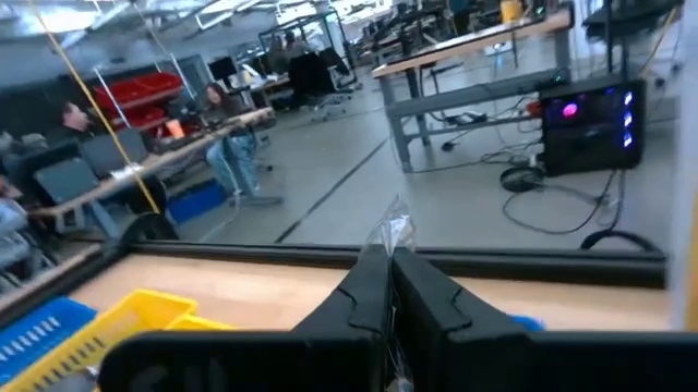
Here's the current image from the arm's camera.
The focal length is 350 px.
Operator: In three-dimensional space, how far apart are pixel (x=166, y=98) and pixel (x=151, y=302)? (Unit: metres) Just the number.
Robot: 4.073
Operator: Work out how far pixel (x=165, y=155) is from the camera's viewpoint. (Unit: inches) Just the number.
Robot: 93.3
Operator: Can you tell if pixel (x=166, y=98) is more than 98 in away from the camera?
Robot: yep
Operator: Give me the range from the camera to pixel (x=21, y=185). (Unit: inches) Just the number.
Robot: 65.7
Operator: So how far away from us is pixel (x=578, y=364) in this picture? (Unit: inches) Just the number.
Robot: 1.4
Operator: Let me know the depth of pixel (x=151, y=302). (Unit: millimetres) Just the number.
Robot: 383
